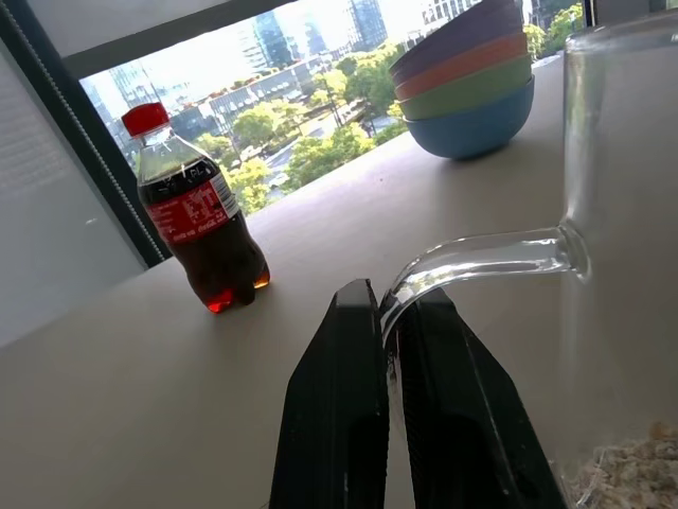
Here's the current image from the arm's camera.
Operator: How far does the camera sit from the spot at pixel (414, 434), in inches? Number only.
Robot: 2.8
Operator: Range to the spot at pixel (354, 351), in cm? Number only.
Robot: 6.8
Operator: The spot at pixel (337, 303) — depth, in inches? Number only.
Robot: 3.2
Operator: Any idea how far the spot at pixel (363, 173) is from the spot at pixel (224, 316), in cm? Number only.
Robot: 26.7
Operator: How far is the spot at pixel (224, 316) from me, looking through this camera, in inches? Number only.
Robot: 13.0
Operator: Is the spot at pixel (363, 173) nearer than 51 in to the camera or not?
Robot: Yep
